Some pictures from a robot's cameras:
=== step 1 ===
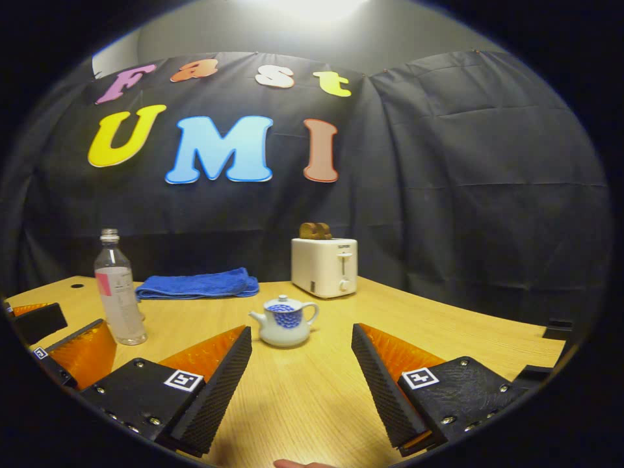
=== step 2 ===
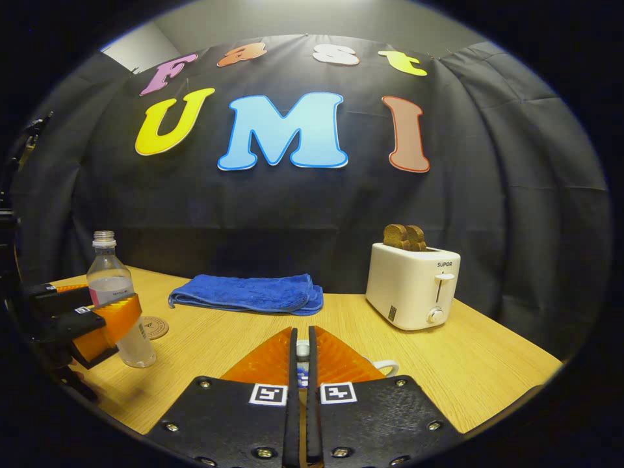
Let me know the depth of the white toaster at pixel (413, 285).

32.2 centimetres

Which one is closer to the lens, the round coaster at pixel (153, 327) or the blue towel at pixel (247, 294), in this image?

the round coaster

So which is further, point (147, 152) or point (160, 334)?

point (147, 152)

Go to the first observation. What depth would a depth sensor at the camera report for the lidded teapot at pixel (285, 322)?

28.1 centimetres

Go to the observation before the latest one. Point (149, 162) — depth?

49.7 centimetres

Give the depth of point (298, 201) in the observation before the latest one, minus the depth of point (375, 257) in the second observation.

26.3 centimetres

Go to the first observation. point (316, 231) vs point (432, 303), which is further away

point (316, 231)

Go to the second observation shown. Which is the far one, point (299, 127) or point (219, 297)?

point (299, 127)

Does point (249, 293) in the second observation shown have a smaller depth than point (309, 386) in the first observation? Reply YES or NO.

NO

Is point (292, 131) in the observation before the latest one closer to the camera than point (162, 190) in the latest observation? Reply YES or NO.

NO

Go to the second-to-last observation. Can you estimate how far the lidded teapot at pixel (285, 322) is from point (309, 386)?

11.9 centimetres

